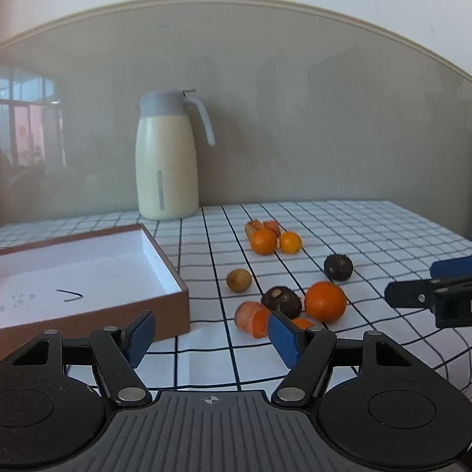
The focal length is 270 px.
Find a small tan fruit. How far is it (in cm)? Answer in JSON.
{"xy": [238, 280], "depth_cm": 30.0}
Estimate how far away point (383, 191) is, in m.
0.704
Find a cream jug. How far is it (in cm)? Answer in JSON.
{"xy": [167, 156], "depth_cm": 51.2}
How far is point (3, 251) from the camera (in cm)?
32.5
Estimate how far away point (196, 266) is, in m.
0.375
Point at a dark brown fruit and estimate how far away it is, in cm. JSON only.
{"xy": [282, 298], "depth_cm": 25.2}
